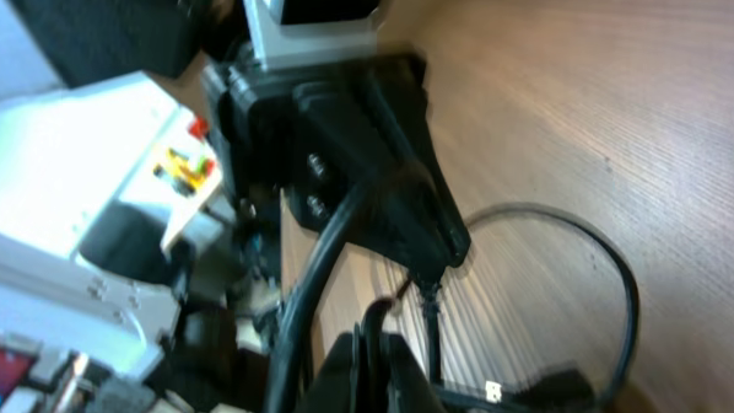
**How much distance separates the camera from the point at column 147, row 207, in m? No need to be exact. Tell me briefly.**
Roughly 2.5 m.

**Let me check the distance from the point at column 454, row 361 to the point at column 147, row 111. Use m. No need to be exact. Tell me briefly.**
Best guess: 2.4 m.

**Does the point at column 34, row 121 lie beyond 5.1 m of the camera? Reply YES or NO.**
NO

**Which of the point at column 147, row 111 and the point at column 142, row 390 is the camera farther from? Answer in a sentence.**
That would be the point at column 147, row 111.

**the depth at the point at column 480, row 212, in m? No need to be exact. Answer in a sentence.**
It's about 0.4 m away.

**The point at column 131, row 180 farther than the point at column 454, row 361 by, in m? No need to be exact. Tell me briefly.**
2.1 m behind.

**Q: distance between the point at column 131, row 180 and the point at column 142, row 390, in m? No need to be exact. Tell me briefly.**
Straight line: 2.4 m.

